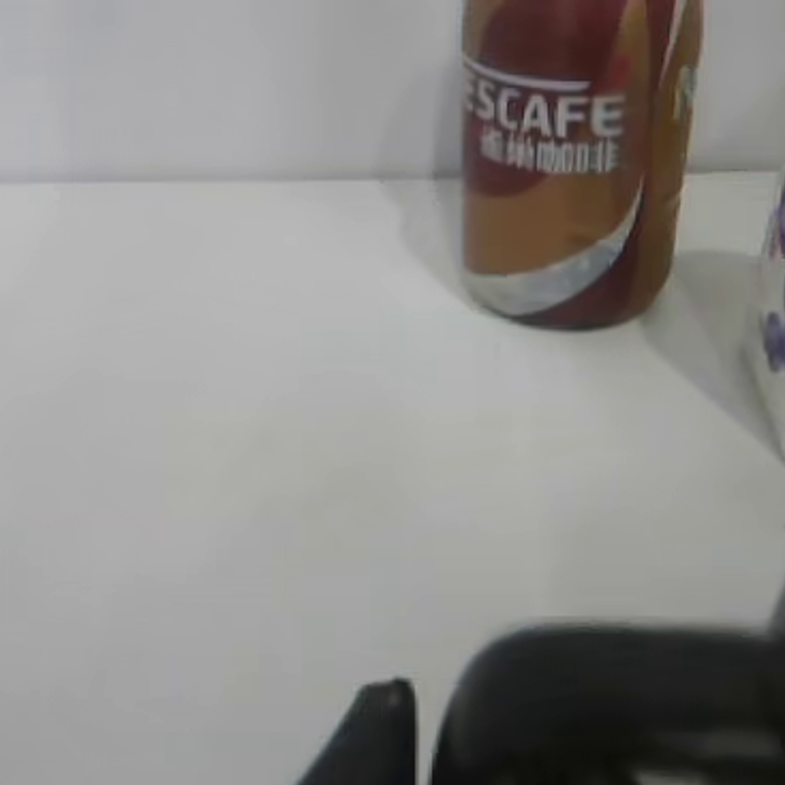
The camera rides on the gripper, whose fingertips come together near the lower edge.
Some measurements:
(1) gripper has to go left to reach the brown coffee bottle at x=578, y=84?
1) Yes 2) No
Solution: 2)
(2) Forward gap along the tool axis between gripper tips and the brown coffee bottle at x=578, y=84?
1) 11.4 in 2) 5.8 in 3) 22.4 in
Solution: 2)
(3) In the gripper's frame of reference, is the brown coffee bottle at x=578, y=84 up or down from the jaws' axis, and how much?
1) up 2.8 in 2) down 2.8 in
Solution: 1)
